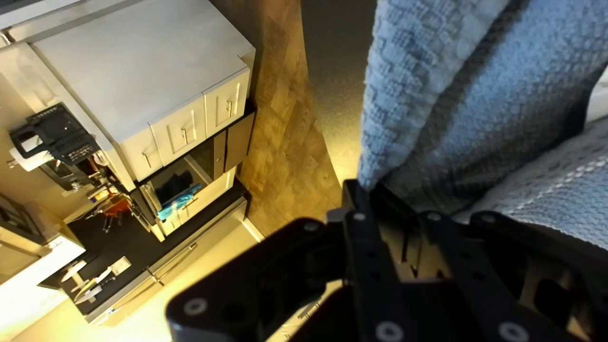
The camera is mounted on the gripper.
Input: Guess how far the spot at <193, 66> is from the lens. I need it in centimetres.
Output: ~186.4cm
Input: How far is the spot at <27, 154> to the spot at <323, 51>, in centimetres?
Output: ~192.5cm
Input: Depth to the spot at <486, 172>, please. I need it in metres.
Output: ~0.166m
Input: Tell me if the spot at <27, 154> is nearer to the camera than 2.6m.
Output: yes
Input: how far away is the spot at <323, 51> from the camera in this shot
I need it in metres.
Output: ~0.363m
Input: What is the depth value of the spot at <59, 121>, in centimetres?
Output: ~166.3cm
